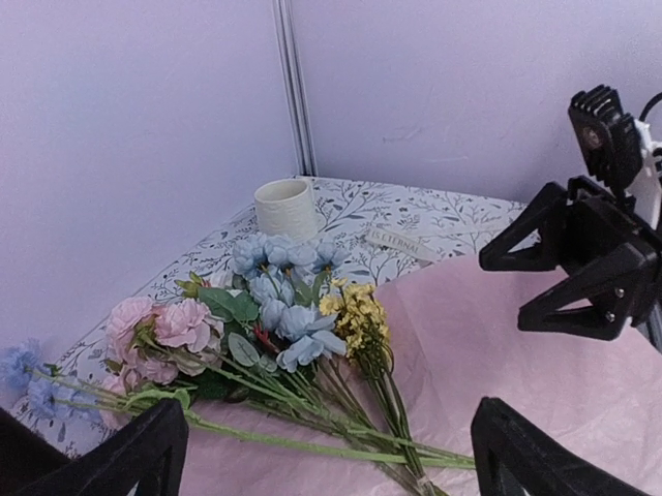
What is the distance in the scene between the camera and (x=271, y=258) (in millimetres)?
411

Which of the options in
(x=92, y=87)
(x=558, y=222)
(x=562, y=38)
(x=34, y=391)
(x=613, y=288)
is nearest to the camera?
(x=613, y=288)

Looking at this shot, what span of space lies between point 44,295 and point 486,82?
2.676 ft

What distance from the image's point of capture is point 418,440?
273 millimetres

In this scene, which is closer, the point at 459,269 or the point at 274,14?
the point at 459,269

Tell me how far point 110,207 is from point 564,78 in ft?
2.614

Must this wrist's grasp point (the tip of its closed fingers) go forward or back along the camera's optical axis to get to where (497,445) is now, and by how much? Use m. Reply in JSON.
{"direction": "back", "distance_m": 0.017}

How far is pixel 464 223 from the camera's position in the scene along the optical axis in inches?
22.35

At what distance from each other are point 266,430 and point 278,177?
607 millimetres

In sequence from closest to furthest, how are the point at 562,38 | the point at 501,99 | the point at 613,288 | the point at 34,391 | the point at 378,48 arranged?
the point at 613,288 → the point at 34,391 → the point at 562,38 → the point at 501,99 → the point at 378,48

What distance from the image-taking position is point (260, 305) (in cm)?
39.1

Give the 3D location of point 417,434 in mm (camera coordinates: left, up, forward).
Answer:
(-80, -172, 279)

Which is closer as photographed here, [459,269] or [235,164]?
[459,269]

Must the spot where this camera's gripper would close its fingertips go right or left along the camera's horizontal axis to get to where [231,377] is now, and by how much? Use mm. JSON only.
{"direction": "left", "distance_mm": 89}

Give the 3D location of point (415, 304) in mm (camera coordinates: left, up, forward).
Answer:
(-104, -72, 406)

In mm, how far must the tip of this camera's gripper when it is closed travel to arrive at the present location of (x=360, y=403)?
243

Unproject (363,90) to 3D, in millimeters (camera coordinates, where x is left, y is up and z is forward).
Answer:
(-77, 331, 712)

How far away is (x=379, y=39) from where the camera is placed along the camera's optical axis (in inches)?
24.92

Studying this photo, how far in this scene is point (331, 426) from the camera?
0.969ft

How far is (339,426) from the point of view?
28.4 centimetres

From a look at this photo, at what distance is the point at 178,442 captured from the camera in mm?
88

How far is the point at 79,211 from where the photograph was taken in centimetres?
40.7

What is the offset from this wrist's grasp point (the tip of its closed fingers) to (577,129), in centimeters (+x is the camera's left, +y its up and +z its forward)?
(-14.5, 11.8, 6.9)

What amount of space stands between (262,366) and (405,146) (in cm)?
59.0

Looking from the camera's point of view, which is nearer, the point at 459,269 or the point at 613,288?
the point at 613,288

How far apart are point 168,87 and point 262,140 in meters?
0.264

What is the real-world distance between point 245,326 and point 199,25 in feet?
1.694
